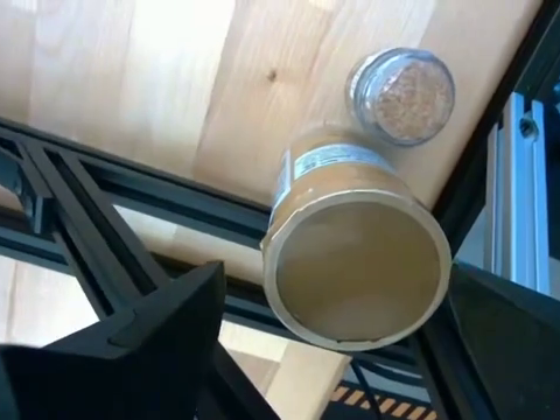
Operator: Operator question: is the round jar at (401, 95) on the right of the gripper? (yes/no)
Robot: yes
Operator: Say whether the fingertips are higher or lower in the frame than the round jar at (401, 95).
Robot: In the frame, the fingertips appear lower than the round jar at (401, 95).
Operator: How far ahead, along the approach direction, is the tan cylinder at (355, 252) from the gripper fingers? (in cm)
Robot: 0.9 cm ahead.
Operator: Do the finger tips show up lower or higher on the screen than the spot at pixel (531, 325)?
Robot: In the photo, the finger tips appear higher than the spot at pixel (531, 325).
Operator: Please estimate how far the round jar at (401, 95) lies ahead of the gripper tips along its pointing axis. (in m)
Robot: About 0.061 m, forward only.
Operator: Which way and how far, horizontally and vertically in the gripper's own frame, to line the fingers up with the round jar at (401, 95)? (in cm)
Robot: Go 3.3 cm to the right and 4.9 cm up.
